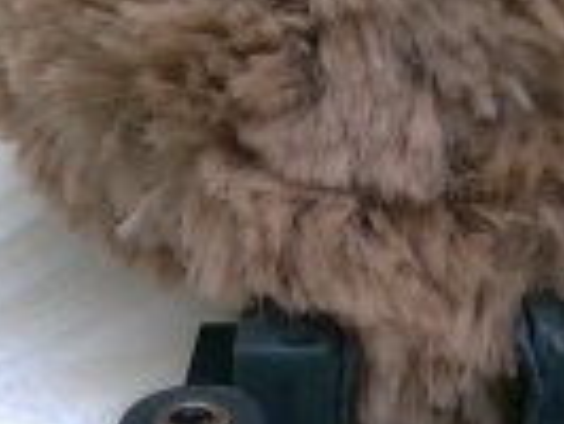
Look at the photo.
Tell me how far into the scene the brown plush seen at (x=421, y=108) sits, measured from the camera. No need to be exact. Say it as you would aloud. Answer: Three inches.
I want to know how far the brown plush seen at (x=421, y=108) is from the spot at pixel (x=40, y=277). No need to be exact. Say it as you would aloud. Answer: Four inches.
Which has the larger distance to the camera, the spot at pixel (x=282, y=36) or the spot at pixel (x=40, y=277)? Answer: The spot at pixel (x=40, y=277).
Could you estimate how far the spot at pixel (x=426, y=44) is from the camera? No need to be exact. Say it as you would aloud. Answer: Three inches.
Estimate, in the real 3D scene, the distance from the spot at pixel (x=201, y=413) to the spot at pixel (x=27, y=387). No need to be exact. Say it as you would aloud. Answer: Three inches.
